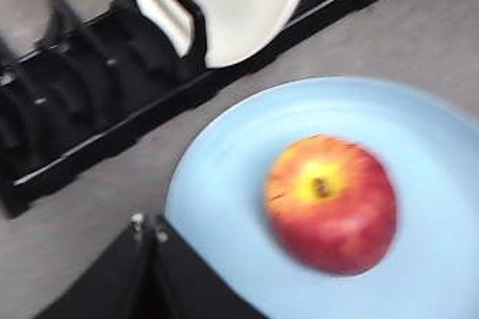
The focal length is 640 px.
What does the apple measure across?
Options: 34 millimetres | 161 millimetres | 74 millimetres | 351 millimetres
74 millimetres
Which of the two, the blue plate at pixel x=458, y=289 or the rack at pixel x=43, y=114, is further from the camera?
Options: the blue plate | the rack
the rack
